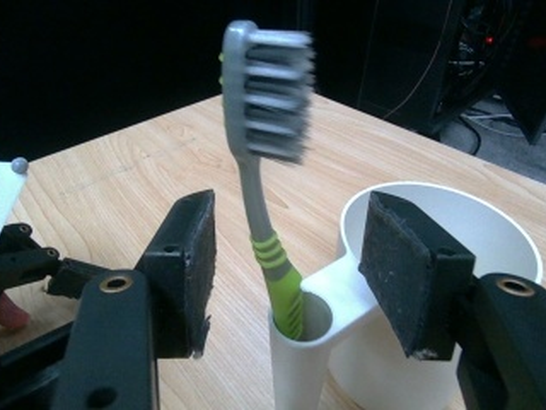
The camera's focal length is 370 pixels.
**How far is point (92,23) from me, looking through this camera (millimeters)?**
Approx. 688mm

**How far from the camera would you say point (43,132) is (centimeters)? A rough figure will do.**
Approx. 71cm

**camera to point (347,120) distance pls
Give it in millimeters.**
Approx. 442mm

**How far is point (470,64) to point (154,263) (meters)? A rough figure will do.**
Approx. 1.79m

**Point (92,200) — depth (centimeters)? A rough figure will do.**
Approx. 32cm

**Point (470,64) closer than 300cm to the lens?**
Yes

